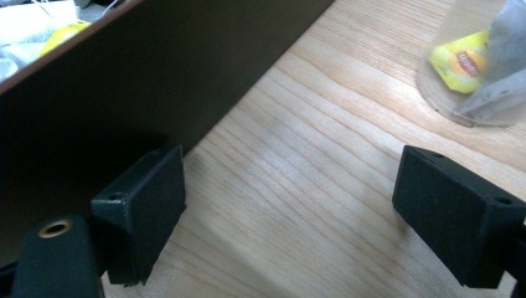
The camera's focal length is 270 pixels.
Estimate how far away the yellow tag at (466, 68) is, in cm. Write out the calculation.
Physical size ≈ 2.1 cm
Edge pixels: (457, 40), (474, 90)
Apparent size = √((474 - 457)² + (90 - 40)²) = 53 px
Depth = focal length × physical size / apparent size = 270 × 2.1 / 53 = 10.7 cm
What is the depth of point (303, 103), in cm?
12.2
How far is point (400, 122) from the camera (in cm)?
11.7
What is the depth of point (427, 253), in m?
0.092
